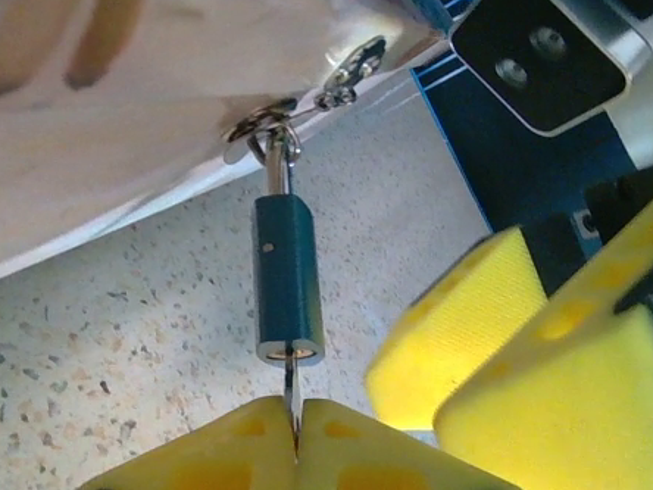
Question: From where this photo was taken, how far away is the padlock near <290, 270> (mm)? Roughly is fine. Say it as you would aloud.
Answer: ninety millimetres

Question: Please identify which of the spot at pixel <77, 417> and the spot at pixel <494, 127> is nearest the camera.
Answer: the spot at pixel <77, 417>

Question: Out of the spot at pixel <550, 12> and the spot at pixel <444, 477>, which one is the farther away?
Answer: the spot at pixel <550, 12>

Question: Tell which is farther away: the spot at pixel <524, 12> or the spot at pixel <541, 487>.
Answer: the spot at pixel <524, 12>

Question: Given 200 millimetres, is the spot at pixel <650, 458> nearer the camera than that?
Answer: yes

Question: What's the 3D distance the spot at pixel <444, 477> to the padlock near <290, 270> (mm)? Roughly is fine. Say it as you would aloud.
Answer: thirty-seven millimetres

